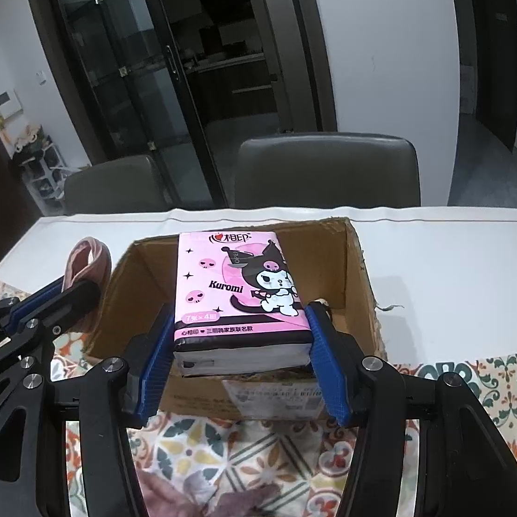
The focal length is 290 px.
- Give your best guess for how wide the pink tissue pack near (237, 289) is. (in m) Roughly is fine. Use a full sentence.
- A gripper closing on the pink tissue pack near (237, 289) needs an opening of about 0.05 metres.
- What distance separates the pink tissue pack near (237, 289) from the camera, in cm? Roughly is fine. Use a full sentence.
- Along the camera's viewing axis, the pink tissue pack near (237, 289) is 11 centimetres out.
